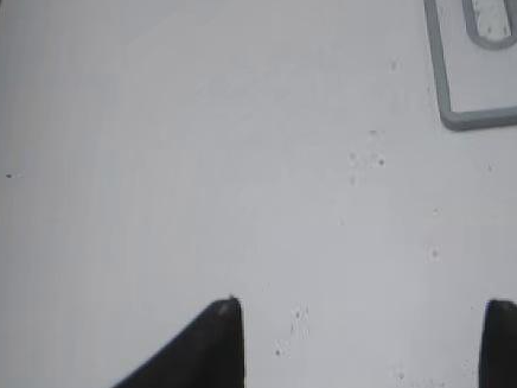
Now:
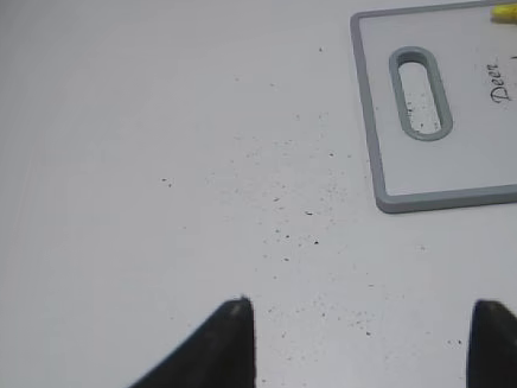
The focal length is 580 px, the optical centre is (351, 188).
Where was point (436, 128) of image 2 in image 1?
[506, 34]
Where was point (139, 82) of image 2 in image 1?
out of view
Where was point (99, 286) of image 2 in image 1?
[176, 205]
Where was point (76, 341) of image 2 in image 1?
[162, 257]
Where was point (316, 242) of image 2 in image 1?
[380, 162]
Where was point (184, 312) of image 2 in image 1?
[258, 231]
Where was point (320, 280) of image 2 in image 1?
[386, 200]
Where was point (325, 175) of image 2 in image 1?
[387, 88]
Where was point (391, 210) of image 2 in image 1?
[458, 127]
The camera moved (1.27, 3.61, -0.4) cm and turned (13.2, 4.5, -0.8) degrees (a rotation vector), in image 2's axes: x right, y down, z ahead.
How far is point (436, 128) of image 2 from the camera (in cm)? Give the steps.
Same point in image 1: (506, 34)
Lens distortion: small
With the camera's turn undone = (506, 34) rotated by (-13.2, -4.5, 0.8) degrees = (455, 174)
Parallax in y = 174 - 128 = 46 px
Pixels from centre = 174 - 188 = -14 px
Depth = (focal length * move down - pixels from centre * move ahead) / parallax = (580 * 3.61 - (-14) * (-0.4)) / 46 = (2093.8 - 5.6) / 46 = 2088.2 / 46 = 45.4 cm
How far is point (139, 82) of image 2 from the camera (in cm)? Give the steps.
Same point in image 1: out of view, so can't triangulate
Estimated depth ≈ 50.8 cm
